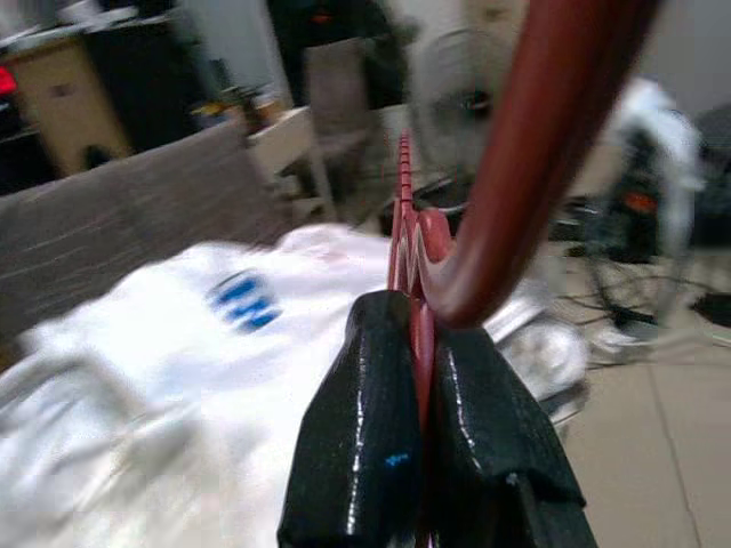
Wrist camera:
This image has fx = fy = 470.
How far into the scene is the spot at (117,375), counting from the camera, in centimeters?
25.7 centimeters

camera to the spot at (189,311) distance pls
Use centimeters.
32.1 centimeters

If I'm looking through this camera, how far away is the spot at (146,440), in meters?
0.230 meters

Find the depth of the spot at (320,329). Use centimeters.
31.9 centimeters

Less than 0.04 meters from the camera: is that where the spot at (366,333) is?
no

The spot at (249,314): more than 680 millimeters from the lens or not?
no

